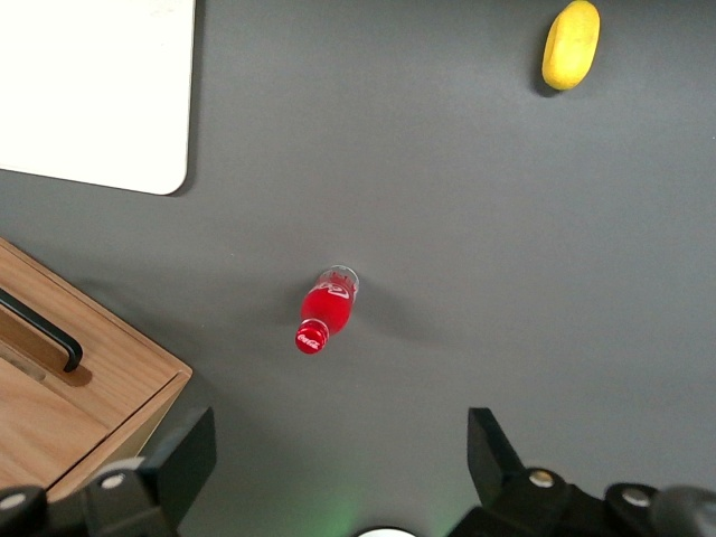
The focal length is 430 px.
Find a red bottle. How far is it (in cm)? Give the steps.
Pixel: (327, 307)
Opposite edges: (304, 299), (347, 320)
Size in the image = √((347 − 304)² + (320 − 299)²) = 48 px
Physical size ≈ 5.1 cm
Distance from the camera = focal length × physical size ÷ size in the image = 430 × 5.1 ÷ 48 = 45.7 cm
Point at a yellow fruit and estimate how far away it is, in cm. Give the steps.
Pixel: (573, 38)
Opposite edges: (547, 38), (595, 50)
Size in the image = √((595 − 547)² + (50 − 38)²) = 49 px
Physical size ≈ 5.0 cm
Distance from the camera = focal length × physical size ÷ size in the image = 430 × 5.0 ÷ 49 = 43.9 cm
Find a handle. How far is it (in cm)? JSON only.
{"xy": [8, 301], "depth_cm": 46.4}
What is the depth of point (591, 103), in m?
0.498
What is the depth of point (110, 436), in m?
0.443
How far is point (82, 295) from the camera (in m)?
0.600
